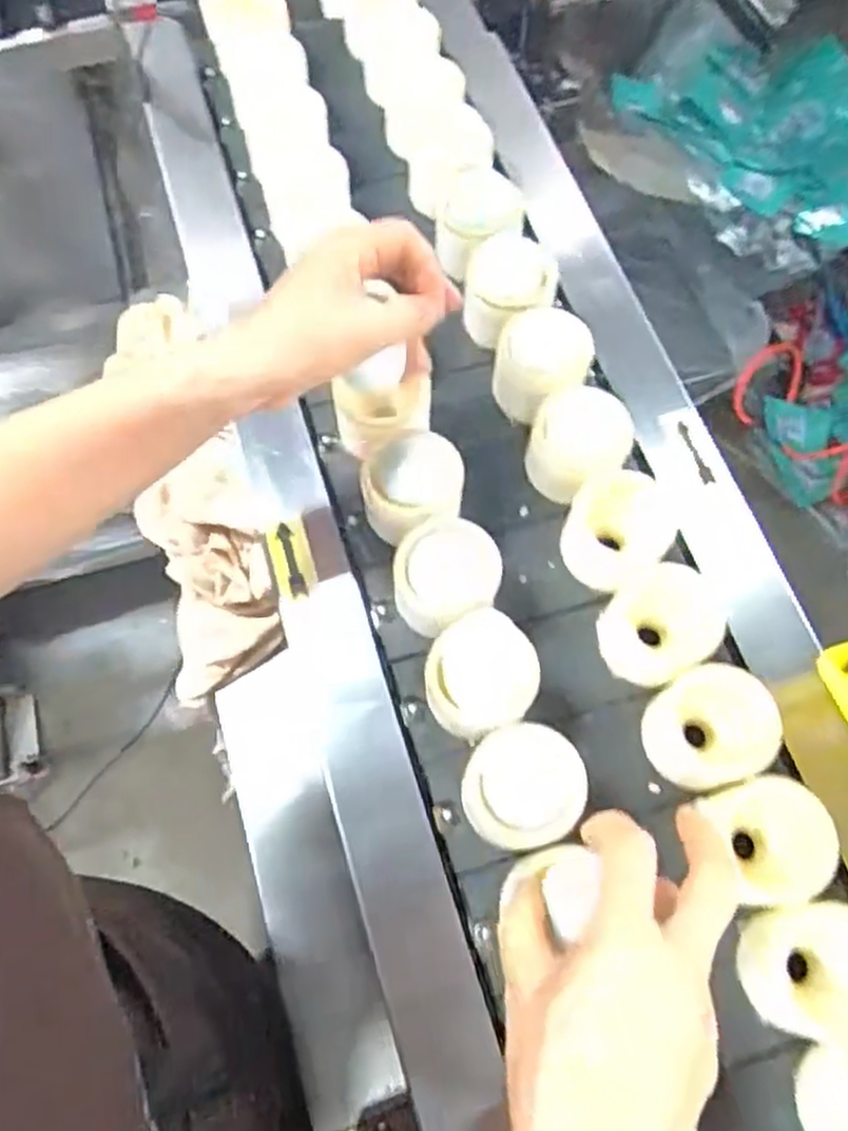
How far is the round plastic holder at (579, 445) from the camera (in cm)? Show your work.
Edges: (568, 388), (568, 505)
Physical span ≈ 7.5 cm
Span in the image = 505 - 388 = 117 px
Focal length ≈ 810 px
Depth = focal length * physical span / span in the image = 810 * 7.5 / 117 = 51.9 cm
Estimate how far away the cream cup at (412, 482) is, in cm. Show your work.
Edges: (364, 509), (462, 458)
Physical span ≈ 6.8 cm
Span in the image = sqrt((462 - 364)^2 + (509 - 458)^2) = 110 px
Depth = focal length * physical span / span in the image = 810 * 6.8 / 110 = 50.1 cm
